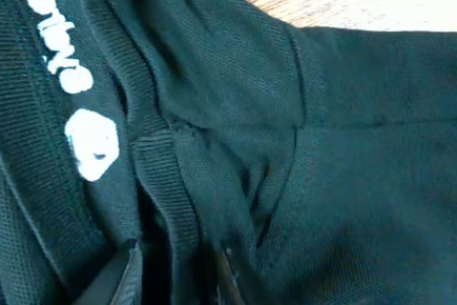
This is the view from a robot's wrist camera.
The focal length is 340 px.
finger-to-small round white logo near (92, 145) gap - 3.9 centimeters
